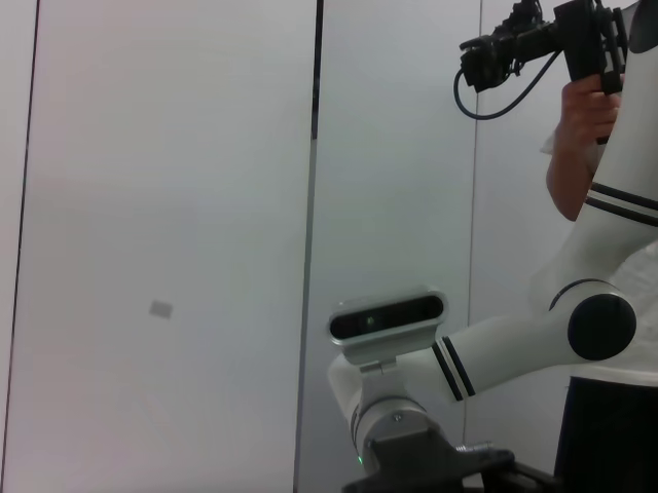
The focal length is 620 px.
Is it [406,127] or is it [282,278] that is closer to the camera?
[282,278]

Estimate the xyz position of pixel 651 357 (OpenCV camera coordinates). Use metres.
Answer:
(0.443, 0.147, 0.853)

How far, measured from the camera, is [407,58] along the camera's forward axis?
1574 millimetres

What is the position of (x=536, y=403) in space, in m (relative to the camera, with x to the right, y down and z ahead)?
(0.516, 0.372, 1.524)

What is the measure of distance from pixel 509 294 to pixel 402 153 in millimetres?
436

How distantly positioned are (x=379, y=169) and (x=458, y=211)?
0.734 ft

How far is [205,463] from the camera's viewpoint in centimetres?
88.0

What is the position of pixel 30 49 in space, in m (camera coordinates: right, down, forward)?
(-0.397, -0.272, 0.860)

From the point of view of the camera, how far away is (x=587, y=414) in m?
0.901

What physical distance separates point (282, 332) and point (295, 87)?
0.361 metres

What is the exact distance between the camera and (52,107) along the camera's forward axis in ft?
2.865

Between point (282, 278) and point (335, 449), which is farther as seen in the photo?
point (335, 449)

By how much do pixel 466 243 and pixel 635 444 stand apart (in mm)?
775

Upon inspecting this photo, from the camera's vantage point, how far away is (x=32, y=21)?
86.2 centimetres

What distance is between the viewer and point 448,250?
1.563 meters

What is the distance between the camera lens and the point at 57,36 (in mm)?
876

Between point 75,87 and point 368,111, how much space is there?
82.3 cm

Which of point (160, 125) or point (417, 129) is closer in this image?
point (160, 125)

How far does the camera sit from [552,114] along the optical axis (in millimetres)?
1596

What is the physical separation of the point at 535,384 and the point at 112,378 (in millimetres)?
1047

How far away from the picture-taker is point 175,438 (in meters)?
0.877
